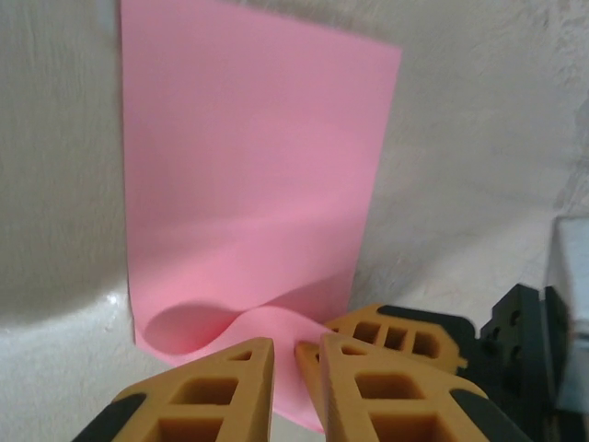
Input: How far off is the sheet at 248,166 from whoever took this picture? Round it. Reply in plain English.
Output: Somewhere near 12 centimetres.
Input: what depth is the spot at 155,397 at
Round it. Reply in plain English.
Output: 6 centimetres.
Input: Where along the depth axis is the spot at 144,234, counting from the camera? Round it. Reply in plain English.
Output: Its depth is about 10 centimetres.
